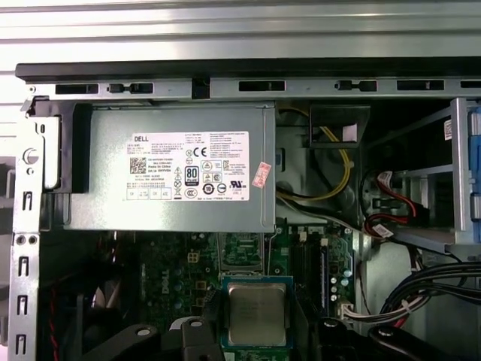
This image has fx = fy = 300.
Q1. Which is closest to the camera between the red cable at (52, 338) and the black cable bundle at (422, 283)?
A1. The red cable

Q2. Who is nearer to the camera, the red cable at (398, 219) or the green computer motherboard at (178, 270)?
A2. The red cable

